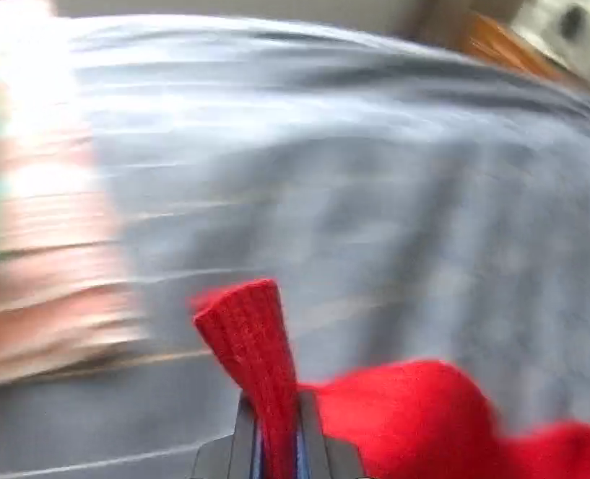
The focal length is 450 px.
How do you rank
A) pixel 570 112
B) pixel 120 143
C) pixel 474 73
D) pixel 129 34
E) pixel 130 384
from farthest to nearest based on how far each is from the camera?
pixel 570 112
pixel 474 73
pixel 129 34
pixel 120 143
pixel 130 384

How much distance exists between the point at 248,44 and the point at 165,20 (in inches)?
5.18

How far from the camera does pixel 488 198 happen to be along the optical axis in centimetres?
41.0

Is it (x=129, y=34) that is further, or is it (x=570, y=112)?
(x=570, y=112)

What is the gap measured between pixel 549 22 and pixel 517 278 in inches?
59.40

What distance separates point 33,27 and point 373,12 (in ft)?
5.458

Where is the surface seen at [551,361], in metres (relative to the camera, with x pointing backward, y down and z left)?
(-0.316, 0.096, -0.217)

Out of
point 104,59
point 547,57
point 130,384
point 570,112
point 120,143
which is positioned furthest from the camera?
point 547,57

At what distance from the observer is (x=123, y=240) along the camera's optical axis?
262mm

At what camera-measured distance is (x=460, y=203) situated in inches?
15.21

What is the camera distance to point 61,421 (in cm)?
18.8

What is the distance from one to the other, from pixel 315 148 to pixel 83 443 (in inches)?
11.02

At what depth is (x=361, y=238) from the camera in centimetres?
31.8

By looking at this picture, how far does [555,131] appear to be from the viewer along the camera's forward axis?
64.4 cm

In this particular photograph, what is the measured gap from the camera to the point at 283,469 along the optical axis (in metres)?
0.090

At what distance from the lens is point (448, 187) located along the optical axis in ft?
1.288

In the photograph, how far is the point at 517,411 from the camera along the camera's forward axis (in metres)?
0.275

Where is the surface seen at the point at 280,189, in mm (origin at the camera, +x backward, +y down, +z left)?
(-329, -38, 11)

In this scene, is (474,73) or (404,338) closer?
(404,338)

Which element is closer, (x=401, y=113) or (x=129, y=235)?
(x=129, y=235)

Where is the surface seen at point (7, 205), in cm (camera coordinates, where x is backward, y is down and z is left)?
(-22.8, -2.5, 17.3)

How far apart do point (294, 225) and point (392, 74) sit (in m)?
0.371

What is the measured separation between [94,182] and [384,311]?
0.217 m
